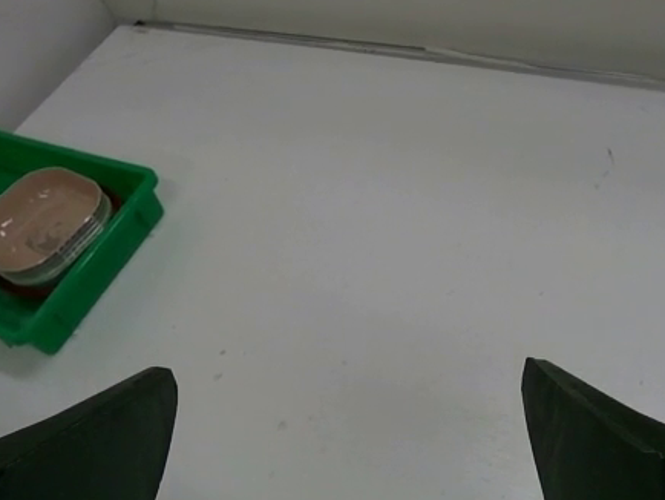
Q1. How far into the scene is the spot at pixel 366,155, counting from the camera (cm)? Round it. Digits only.
A1. 75

Q2. The spot at pixel 549,388 is how far from the camera (cm)? Round it. Digits only.
A2. 12

Q3. Tell me how far into the scene the spot at pixel 167,488 sits, measured from the camera. In cm, please. Round it. Digits only.
A3. 54

Q4. how far is it the spot at pixel 167,488 to the spot at pixel 549,388
In cm, please. Round it. Digits only.
A4. 50

